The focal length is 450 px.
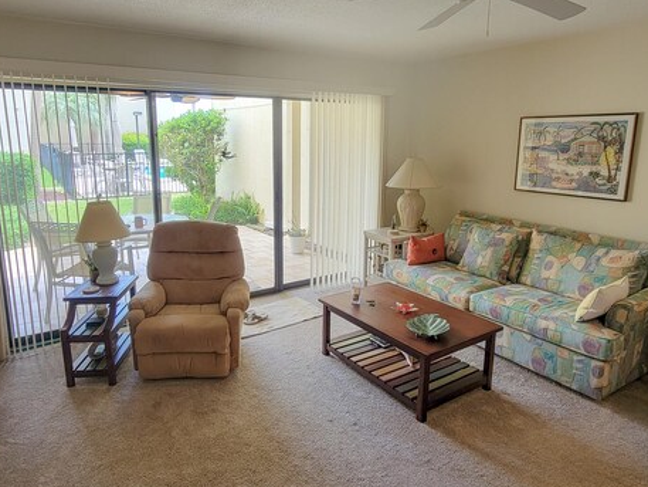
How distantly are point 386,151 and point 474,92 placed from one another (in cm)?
106

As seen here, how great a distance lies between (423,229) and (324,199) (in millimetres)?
1039

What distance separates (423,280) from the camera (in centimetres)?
378

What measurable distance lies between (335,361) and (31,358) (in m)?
2.17

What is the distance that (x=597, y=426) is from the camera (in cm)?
253

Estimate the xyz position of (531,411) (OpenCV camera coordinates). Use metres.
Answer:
(1.21, 0.98, 2.67)

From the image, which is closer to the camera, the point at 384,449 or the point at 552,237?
the point at 384,449

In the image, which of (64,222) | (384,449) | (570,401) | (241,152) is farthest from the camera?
(241,152)

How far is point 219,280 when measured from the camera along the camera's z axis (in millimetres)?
3372

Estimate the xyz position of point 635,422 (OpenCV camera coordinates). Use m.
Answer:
(1.75, 1.00, 2.56)

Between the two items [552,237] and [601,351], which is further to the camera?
[552,237]

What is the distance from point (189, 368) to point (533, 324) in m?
2.24

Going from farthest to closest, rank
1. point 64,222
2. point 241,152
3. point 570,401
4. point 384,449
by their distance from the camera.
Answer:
point 241,152
point 64,222
point 570,401
point 384,449

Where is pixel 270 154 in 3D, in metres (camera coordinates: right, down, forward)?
(-0.54, -0.90, 4.54)

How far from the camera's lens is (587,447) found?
92.7 inches

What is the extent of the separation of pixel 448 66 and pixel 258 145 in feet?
6.75

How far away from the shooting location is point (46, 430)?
2449mm

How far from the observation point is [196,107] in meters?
4.03

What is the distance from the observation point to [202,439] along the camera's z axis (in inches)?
94.4

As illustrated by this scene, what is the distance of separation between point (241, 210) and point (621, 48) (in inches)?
146

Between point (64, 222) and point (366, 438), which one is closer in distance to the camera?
point (366, 438)

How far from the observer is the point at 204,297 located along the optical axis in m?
3.35

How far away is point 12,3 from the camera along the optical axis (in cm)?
267
